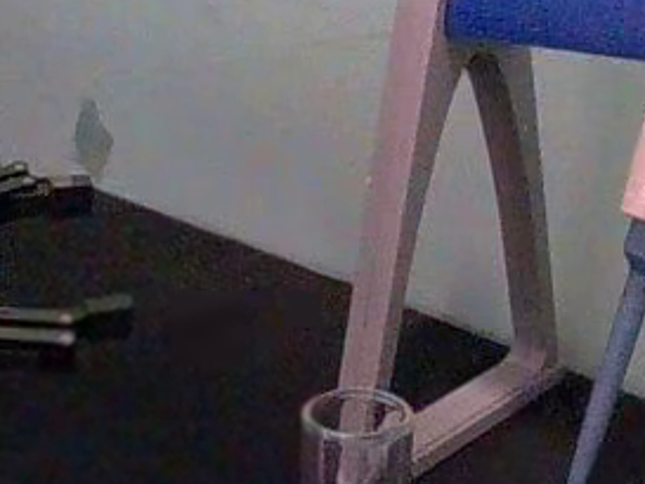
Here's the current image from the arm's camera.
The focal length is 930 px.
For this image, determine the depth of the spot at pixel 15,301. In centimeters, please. about 64.0 centimeters
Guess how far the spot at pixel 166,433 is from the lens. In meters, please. about 0.477 meters
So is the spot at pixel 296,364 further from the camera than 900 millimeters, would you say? no
